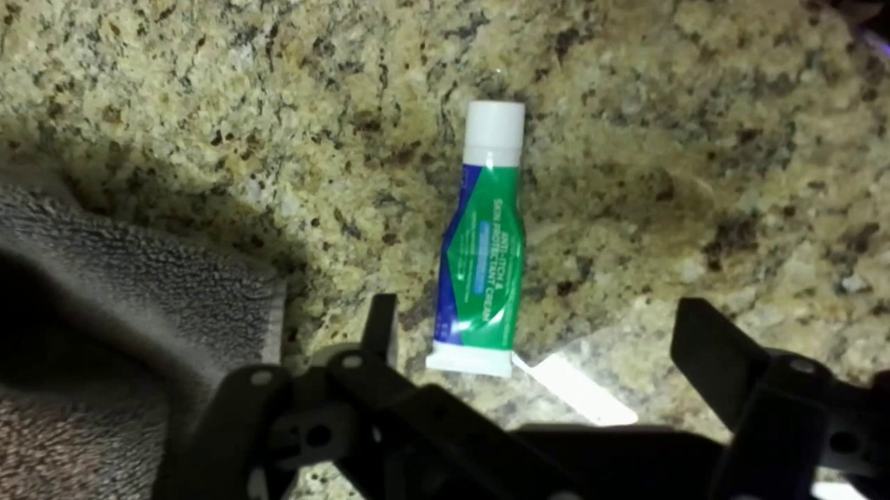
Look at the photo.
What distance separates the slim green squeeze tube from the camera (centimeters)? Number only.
20.8

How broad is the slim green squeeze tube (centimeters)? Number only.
3.2

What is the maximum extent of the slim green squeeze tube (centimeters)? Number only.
11.5

